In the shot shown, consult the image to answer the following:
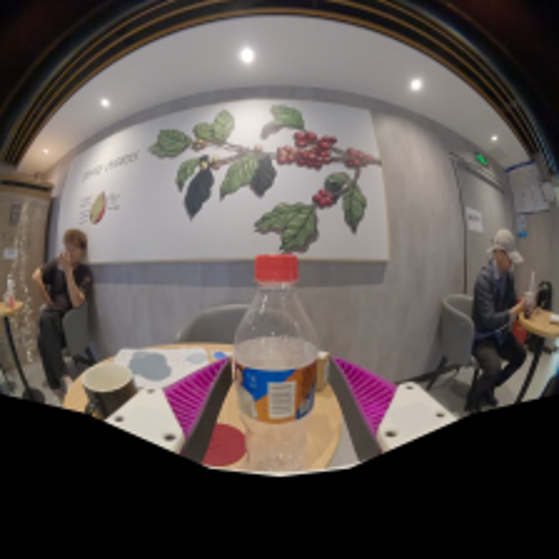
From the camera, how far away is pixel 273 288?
14.5cm

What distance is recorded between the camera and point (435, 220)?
1.308 m

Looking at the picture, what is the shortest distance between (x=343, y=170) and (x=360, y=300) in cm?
84.6

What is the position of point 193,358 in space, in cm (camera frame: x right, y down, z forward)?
(-21.7, 20.0, 49.5)

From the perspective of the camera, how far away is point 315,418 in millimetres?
288

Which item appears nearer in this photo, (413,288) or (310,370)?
(310,370)

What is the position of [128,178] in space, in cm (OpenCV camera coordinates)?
(-113.8, -75.4, 120.9)

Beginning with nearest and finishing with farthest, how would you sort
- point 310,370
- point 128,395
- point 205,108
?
point 310,370, point 128,395, point 205,108

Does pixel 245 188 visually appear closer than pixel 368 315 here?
Yes

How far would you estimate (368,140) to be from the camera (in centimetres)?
120.6

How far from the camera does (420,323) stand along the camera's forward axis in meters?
1.384

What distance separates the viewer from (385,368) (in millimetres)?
1412

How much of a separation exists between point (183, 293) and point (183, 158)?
913 mm

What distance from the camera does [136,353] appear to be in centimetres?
47.0

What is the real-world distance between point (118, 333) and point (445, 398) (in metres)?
2.694

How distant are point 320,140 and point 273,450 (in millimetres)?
1518

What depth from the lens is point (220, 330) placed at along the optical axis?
3.699 feet

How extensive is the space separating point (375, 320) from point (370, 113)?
155.9 cm

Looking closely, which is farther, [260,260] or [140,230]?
[140,230]

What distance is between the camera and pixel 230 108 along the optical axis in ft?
3.848

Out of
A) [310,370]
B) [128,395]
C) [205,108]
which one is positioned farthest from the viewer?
[205,108]

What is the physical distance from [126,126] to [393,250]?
243.6 cm

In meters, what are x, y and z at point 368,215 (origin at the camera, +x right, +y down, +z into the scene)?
(0.556, -0.395, 1.258)
